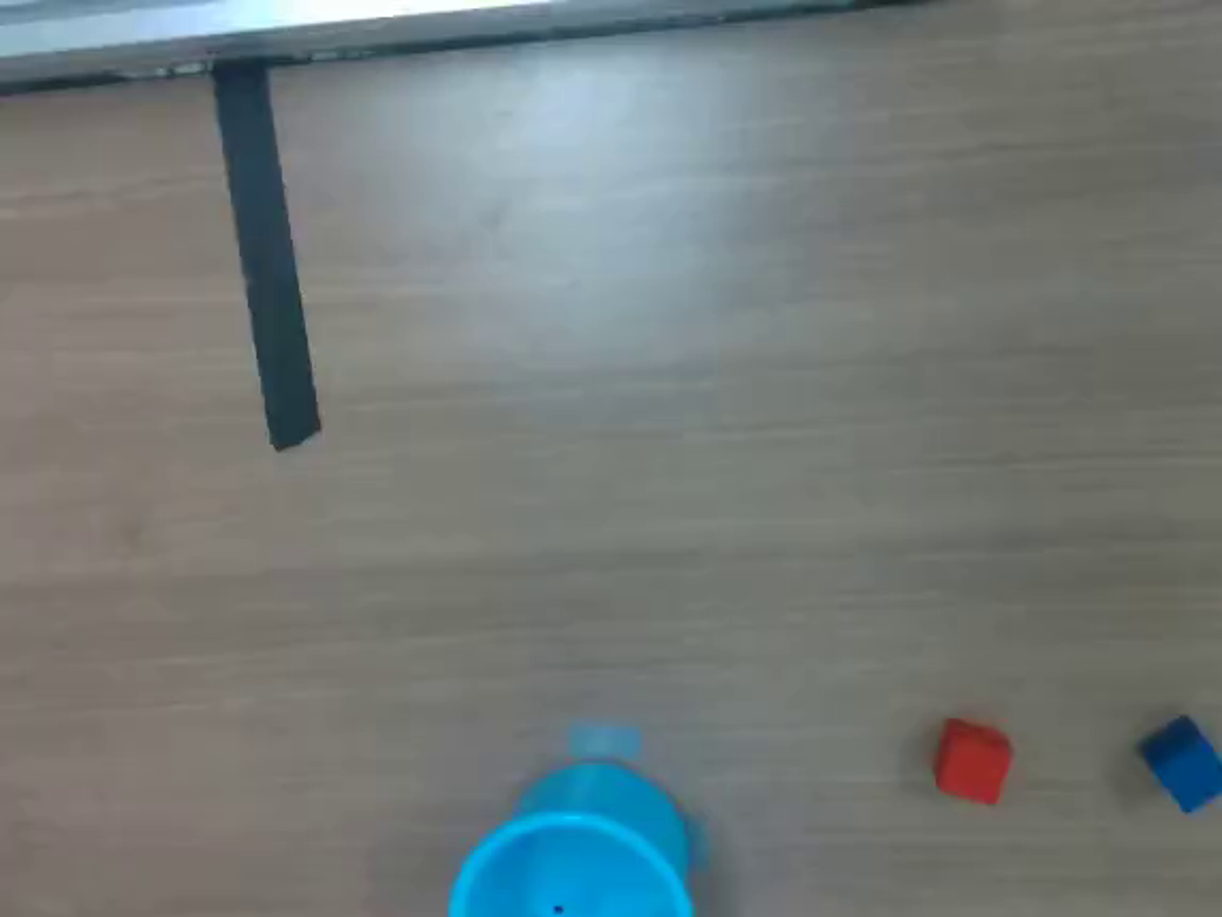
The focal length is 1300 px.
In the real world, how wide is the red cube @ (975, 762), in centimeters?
About 3.0 centimeters
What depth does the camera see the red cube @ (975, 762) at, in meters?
About 0.549 meters
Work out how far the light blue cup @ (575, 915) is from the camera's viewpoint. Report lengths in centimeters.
About 59.9 centimeters
